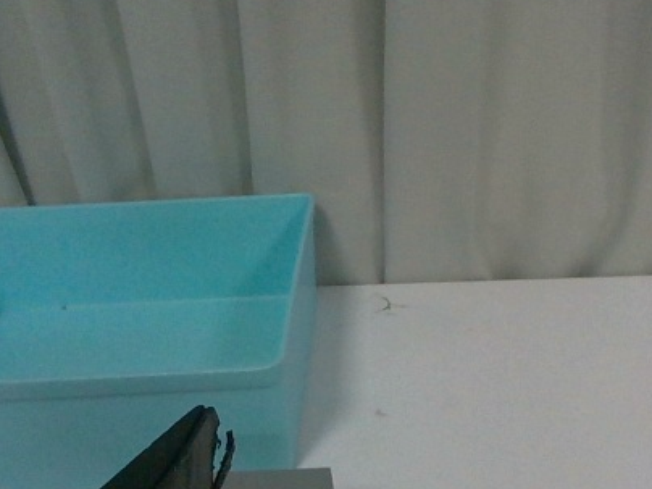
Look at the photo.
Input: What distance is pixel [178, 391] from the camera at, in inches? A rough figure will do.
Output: 15
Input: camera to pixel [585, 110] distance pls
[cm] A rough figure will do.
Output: 51
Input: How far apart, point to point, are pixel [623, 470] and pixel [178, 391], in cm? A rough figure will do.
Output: 29
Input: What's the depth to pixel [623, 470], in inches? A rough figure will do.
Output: 16
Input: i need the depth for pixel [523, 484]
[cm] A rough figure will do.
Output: 40
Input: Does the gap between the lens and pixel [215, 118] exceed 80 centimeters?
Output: no
